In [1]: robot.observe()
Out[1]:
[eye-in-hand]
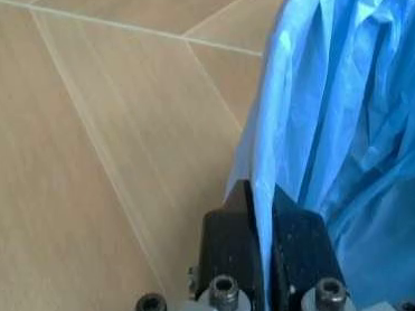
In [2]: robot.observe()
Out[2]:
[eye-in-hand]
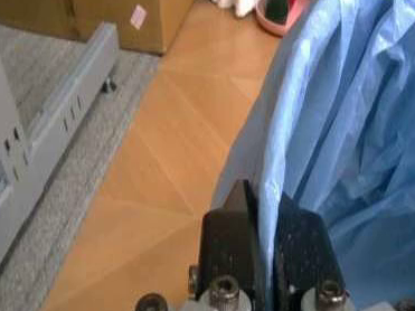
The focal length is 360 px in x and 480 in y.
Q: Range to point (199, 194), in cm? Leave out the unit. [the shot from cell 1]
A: 36.4
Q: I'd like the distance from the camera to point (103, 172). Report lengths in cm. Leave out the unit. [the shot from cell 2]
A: 73.5
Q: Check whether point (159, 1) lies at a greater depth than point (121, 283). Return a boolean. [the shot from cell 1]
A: True
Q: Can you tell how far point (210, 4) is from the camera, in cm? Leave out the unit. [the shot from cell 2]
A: 122.9
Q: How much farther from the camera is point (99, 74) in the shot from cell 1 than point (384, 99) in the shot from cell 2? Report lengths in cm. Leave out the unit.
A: 25.1
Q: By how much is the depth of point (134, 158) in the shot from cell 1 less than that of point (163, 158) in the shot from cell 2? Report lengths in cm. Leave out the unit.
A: 38.0
